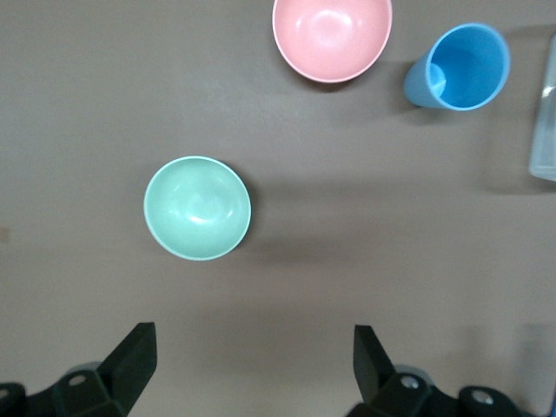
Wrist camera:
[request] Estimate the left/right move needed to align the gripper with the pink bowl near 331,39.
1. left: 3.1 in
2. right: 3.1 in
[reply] 2
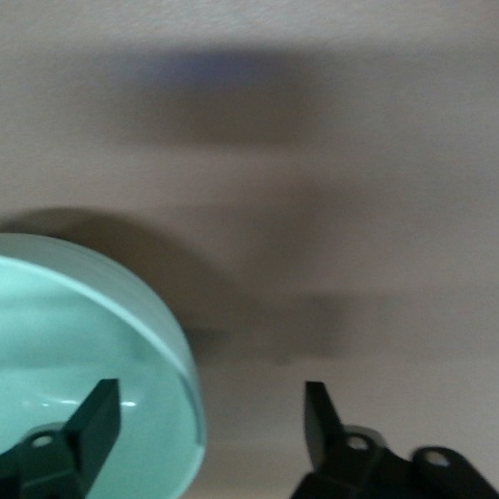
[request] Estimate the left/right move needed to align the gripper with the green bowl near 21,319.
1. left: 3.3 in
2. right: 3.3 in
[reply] 1
